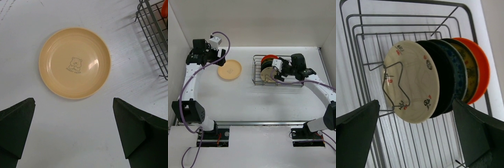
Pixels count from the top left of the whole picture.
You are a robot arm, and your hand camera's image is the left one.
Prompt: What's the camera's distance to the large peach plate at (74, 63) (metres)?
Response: ~0.396 m

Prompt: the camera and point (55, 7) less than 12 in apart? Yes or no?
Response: no

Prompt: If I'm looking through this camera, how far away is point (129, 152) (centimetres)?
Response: ~10.3 cm

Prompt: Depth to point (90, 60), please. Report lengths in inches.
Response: ~15.6 in

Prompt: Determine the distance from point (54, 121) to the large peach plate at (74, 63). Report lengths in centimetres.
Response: ~17.9 cm

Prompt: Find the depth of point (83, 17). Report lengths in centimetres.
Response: ~40.8 cm

